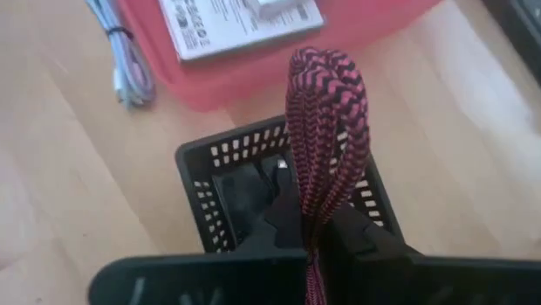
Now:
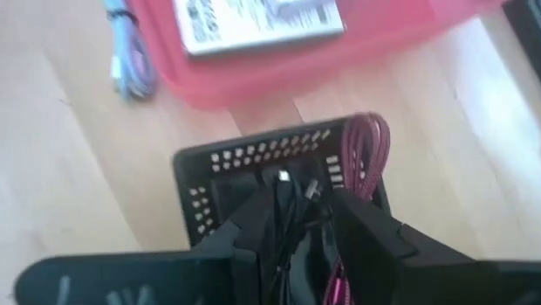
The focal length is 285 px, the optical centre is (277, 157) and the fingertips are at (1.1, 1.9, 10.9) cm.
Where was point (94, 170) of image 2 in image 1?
[106, 176]
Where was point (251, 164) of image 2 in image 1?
[250, 156]
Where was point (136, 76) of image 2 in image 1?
[136, 86]
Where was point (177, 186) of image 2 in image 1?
[182, 180]
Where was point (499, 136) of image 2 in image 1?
[488, 113]
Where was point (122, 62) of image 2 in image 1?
[122, 74]
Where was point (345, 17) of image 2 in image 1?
[324, 12]
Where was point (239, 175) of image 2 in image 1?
[239, 167]
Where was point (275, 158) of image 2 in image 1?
[271, 148]
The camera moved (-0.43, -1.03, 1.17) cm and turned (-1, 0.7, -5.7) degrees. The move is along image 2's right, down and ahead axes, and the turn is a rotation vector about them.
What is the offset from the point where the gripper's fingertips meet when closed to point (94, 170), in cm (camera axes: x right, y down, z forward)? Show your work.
In image 1: (106, 176)
Lens distortion: small
With the camera's turn undone = (106, 176) rotated by (1, -0.7, 5.7) degrees = (101, 154)
Shift in y = 154 - 170 = -16 px
Pixels from centre = 154 - 157 = -3 px
Depth = (focal length * move down - pixels from centre * move ahead) / shift = (285 * (-1.03) - (-3) * 1.17) / (-16) = (-293.55 - (-3.51)) / (-16) = -290.04 / (-16) = 18.1 cm
Right of the camera ~ -11.8 cm
Down from the camera ~ 0.9 cm
Offset = (right, down, depth) - fingertips = (-11.8, 0.9, 18.1) - (1.1, 1.9, 10.9) = (-12.9, -1.0, 7.2) cm
Between the fingers? no
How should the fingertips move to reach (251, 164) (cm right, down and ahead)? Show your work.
In image 1: (250, 156)
Lens distortion: small
With the camera's turn undone = (250, 156) rotated by (1, -0.7, 5.7) degrees = (247, 148)
Shift in y = 148 - 164 = -16 px
Pixels from centre = 148 - 157 = -9 px
Depth = (focal length * move down - pixels from centre * move ahead) / shift = (285 * (-1.03) - (-9) * 1.17) / (-16) = (-293.55 - (-10.53)) / (-16) = -283.02 / (-16) = 17.7 cm
Right of the camera = (x - centre x) * depth / focal length = (251 - 277) * 17.7 / 285 = -1.6 cm
Down from the camera = (y - centre y) * depth / focal length = (164 - 157) * 17.7 / 285 = 0.4 cm
Offset = (right, down, depth) - fingertips = (-1.6, 0.4, 17.7) - (1.1, 1.9, 10.9) = (-2.7, -1.5, 6.8) cm
Between the fingers? no
